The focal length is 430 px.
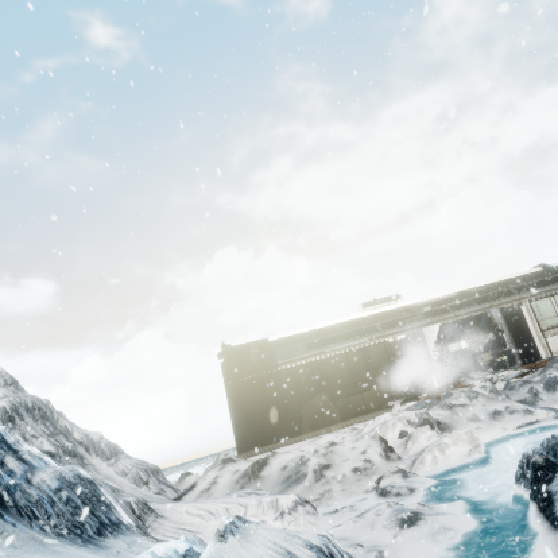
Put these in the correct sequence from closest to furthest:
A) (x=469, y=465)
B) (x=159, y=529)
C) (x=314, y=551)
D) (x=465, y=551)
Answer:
(x=314, y=551)
(x=465, y=551)
(x=159, y=529)
(x=469, y=465)

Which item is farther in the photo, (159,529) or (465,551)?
(159,529)

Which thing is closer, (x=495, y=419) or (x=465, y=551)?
(x=465, y=551)

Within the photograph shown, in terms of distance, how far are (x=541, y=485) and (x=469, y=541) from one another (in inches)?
56.2

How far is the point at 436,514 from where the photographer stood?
24.7 feet

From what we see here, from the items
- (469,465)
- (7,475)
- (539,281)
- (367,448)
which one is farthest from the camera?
(539,281)

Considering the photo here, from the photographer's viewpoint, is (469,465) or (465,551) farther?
(469,465)

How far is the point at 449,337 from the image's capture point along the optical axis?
89.6ft

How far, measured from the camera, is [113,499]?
835 centimetres

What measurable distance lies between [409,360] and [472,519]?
12004 millimetres

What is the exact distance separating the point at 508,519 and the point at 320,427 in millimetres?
11194

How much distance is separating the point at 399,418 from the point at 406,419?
0.22 m

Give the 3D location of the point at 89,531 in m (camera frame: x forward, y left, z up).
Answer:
(7.42, 2.83, -3.86)

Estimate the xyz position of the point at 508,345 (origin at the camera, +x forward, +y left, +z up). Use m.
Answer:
(18.32, -10.28, -2.97)

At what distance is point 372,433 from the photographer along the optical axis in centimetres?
1366

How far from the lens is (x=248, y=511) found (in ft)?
32.9

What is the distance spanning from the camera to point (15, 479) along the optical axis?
26.4 ft

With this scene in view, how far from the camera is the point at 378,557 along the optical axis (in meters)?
6.59

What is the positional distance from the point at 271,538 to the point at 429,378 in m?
15.1

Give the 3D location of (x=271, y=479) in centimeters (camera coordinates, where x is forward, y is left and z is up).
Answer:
(1282, 9, -561)

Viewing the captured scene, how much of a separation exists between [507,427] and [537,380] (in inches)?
127

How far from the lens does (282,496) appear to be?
10.1 m

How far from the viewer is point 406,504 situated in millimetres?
8798
